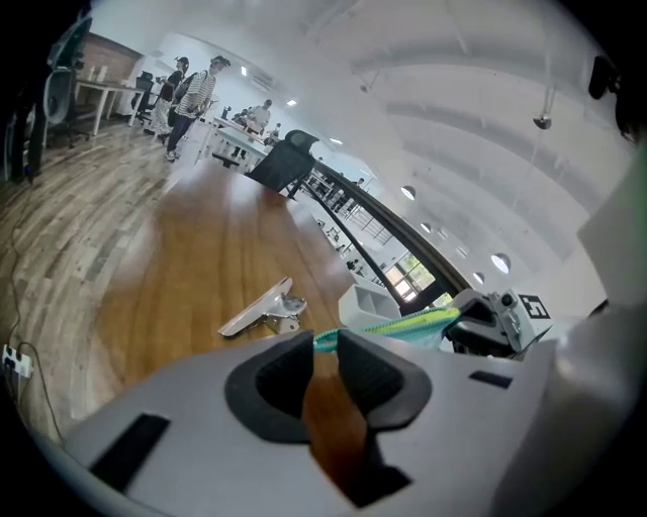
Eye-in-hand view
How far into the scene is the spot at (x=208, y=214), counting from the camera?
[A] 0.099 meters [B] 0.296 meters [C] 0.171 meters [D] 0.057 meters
[B] 0.296 meters
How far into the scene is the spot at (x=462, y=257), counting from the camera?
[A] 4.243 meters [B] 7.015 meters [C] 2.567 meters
[A] 4.243 meters
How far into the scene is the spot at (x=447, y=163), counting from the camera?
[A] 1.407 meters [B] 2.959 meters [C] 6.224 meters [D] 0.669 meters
[B] 2.959 meters
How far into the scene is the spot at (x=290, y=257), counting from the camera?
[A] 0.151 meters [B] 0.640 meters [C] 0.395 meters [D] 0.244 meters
[C] 0.395 meters
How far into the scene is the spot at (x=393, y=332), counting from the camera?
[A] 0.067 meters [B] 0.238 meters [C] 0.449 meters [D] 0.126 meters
[D] 0.126 meters
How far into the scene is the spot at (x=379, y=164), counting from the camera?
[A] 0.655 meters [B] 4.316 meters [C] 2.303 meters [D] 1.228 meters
[B] 4.316 meters
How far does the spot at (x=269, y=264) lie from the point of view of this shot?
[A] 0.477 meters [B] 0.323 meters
[B] 0.323 meters
